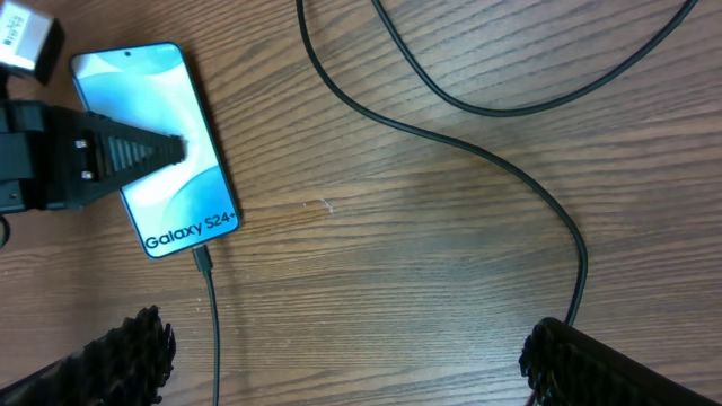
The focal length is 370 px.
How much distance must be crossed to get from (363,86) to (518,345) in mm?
225

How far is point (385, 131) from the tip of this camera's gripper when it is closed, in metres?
0.195

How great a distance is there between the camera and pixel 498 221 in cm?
25.9

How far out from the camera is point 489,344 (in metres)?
0.279

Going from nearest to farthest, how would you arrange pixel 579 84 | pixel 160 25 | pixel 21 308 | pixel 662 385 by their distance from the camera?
pixel 662 385, pixel 579 84, pixel 160 25, pixel 21 308

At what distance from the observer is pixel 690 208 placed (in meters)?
0.224

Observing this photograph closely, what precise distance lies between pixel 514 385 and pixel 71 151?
1.162 feet

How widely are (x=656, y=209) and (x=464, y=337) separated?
157 millimetres

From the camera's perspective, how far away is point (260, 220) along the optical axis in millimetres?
315

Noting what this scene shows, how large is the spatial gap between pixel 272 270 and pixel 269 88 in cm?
15.3

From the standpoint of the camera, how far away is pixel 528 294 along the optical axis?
0.863ft

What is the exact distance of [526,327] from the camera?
10.57 inches

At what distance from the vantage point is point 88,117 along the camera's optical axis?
23.4 cm

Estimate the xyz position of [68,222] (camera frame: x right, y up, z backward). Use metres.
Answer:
(-0.307, -0.023, -0.385)

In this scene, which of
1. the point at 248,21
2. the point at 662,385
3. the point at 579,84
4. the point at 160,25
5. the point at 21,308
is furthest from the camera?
the point at 21,308

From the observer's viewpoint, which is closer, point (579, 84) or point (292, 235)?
point (579, 84)

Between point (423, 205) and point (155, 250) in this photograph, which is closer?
point (423, 205)

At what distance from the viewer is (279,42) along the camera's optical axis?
27.8 cm

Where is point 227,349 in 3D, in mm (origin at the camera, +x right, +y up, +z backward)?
(-128, -145, -357)

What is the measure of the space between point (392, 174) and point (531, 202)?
9.9cm

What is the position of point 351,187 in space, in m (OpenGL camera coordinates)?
(-0.005, 0.011, -0.285)

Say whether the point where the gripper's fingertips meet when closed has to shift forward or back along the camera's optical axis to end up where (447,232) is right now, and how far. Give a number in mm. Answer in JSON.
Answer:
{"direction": "forward", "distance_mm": 176}

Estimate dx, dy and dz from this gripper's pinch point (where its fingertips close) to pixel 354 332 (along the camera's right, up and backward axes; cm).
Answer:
(-0.2, -7.6, -21.6)

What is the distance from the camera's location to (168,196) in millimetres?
295

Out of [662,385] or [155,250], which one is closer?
[662,385]

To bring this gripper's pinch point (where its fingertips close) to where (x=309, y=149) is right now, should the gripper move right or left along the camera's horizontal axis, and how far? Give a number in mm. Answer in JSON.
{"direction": "left", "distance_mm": 37}

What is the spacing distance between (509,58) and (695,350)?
0.749 ft
